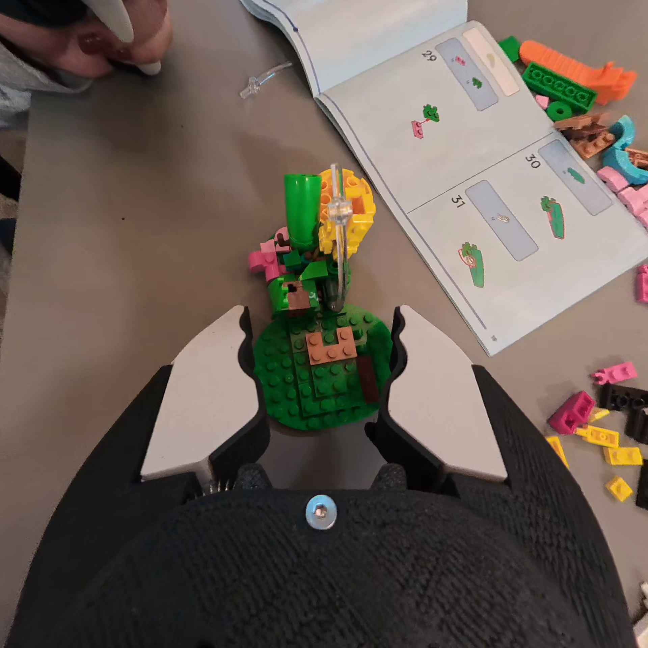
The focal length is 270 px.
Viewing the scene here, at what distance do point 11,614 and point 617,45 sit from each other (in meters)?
0.486

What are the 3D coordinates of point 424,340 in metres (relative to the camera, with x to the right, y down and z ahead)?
(0.037, 0.006, 0.100)

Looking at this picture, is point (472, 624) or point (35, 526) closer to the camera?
point (472, 624)

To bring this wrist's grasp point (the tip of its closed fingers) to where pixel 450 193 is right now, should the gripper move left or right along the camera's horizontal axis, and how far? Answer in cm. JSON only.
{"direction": "right", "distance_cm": 7.9}

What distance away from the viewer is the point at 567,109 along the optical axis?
0.177 m

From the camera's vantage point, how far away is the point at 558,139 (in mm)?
175

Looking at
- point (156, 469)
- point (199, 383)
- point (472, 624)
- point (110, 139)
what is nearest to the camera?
point (472, 624)

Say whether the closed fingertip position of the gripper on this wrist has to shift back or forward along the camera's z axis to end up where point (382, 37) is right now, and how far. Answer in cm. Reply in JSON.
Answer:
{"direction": "forward", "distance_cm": 3.3}

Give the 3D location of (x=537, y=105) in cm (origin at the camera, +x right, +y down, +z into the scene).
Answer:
(14.0, -14.4, 17.9)

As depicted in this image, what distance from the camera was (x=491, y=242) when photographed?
16.3cm

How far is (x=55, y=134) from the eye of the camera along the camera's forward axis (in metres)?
0.173

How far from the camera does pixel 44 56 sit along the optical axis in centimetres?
15.3

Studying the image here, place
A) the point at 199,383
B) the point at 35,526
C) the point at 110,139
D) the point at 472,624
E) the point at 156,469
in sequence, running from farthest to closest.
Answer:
the point at 110,139, the point at 35,526, the point at 199,383, the point at 156,469, the point at 472,624

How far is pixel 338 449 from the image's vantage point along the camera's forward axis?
0.142m

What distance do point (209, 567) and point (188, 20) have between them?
0.302m

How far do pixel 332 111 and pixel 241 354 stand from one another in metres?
0.167

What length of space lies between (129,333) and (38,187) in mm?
112

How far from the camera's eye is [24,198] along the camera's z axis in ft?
0.542

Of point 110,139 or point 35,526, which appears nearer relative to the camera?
point 35,526

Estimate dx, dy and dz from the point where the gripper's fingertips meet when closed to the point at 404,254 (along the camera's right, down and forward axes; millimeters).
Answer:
(49, -33, 17)

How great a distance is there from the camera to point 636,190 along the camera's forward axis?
17.2cm

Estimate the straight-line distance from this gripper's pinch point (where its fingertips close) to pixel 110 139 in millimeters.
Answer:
176

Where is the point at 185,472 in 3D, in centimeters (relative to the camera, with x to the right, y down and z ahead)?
(-3.1, 3.3, 6.0)

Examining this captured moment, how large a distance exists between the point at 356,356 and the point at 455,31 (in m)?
0.236

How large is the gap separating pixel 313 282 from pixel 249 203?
0.077m

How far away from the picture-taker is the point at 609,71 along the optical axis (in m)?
0.172

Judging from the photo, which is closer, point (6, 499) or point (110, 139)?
point (6, 499)
